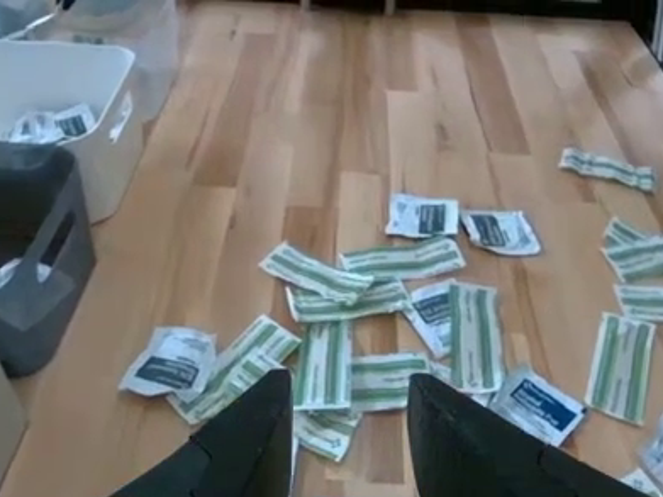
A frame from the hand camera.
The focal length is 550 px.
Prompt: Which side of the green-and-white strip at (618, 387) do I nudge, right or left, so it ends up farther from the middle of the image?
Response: left

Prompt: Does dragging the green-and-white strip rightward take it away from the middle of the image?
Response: yes

